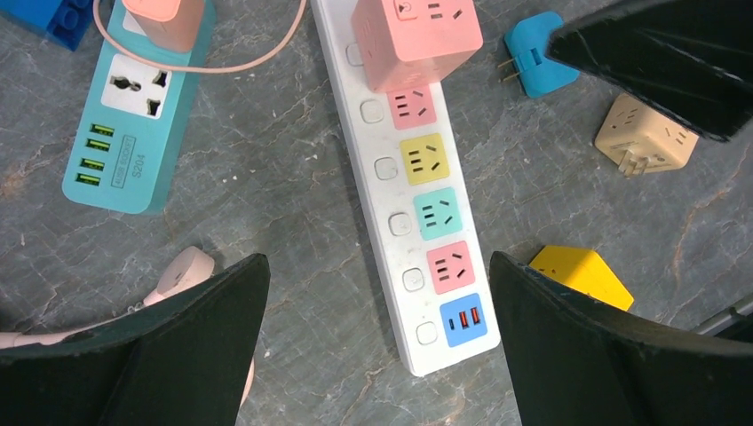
- If the photo were rotated 180 degrees, would the yellow cube at column 574, row 265 be to the right or left of the pale pink plug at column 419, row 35?
= left
- If the wrist camera were aimed at the white power strip at column 406, row 161, which way should it pan to aim at the teal power strip at column 139, row 101, left or right?
= left
- If a scanner moves across this frame right to left, which of the teal power strip at column 139, row 101 or the yellow cube at column 574, row 265 gets scanned earlier?
= the yellow cube
- Plotting raw top-origin pixel (x, y) centers on a standard y-up chart, which point sits nearer the chart's bottom, the yellow cube at column 574, row 265 or the teal power strip at column 139, row 101?
= the teal power strip
